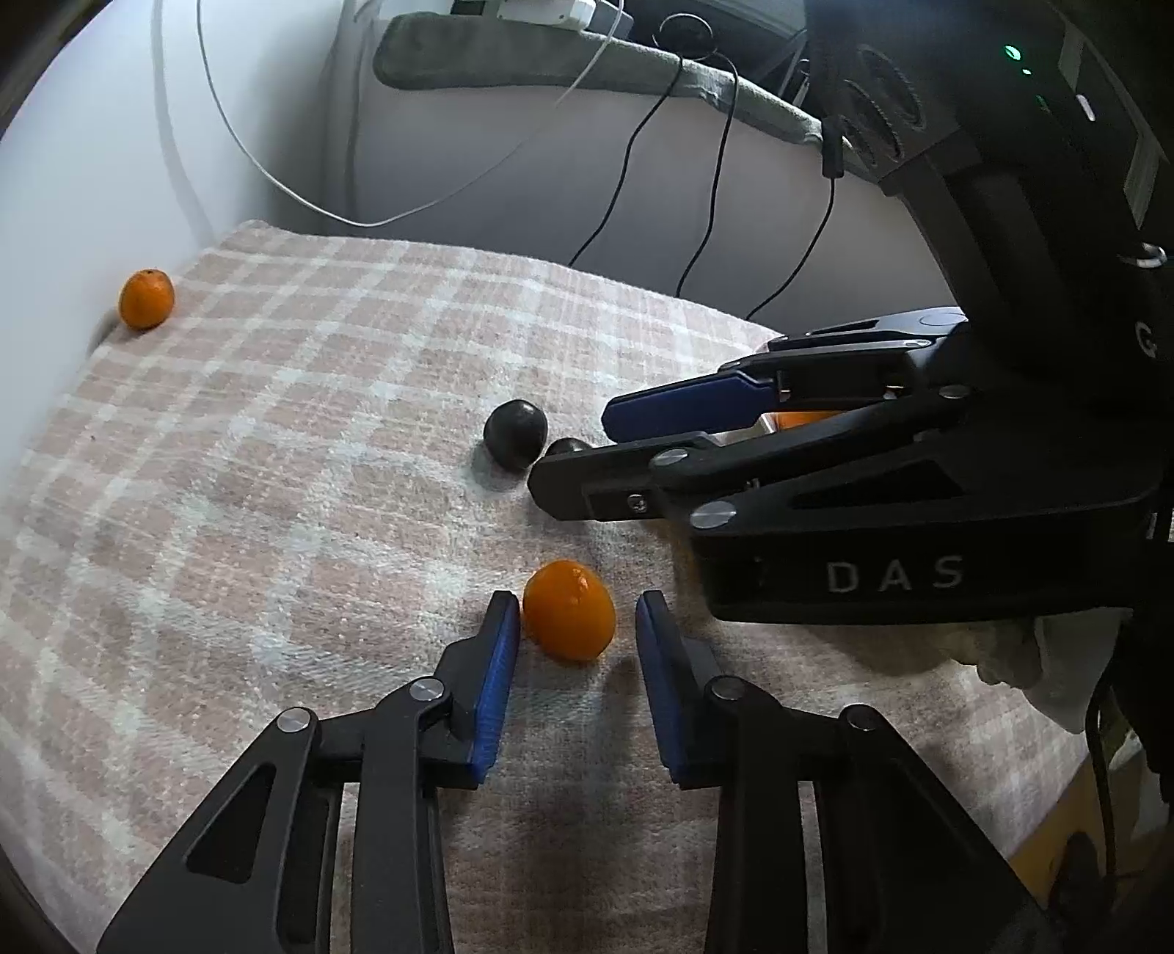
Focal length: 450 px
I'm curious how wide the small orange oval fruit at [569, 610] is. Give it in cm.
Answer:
2.9 cm.
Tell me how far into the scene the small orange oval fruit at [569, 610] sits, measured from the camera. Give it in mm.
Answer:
114 mm.
